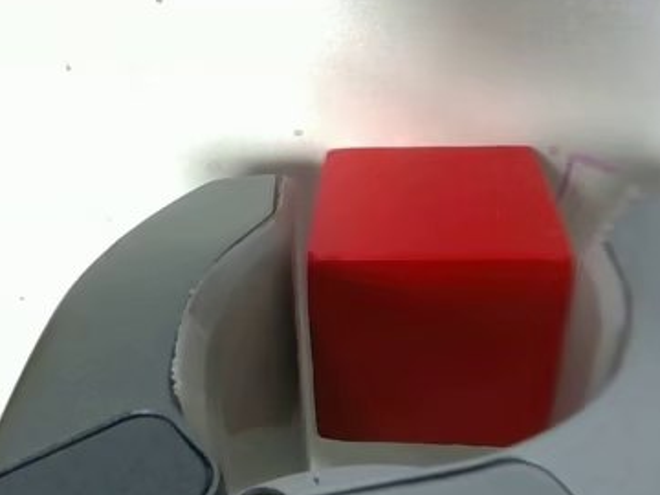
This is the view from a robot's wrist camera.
The small solid red cube at column 440, row 294 — depth? Report lengths in inches.
roughly 4.2 inches
How far do you reckon the small solid red cube at column 440, row 294 is from point column 477, row 239? Report lengths in inches.
roughly 0.4 inches
Estimate the distance from the camera to point column 98, row 327. Report lengths in inches.
roughly 3.3 inches
Tell me how far it is between point column 98, row 327 and point column 87, row 180. Report lengths in inches.
roughly 2.8 inches
Depth reading at point column 640, row 186? Report lengths in inches.
roughly 5.4 inches
Kindly provide the distance between point column 448, row 428 and point column 565, row 481. Report lengths in inches.
roughly 2.3 inches
how far away is point column 565, row 481 from the camera in this shot
Report lengths in inches.
roughly 2.4 inches
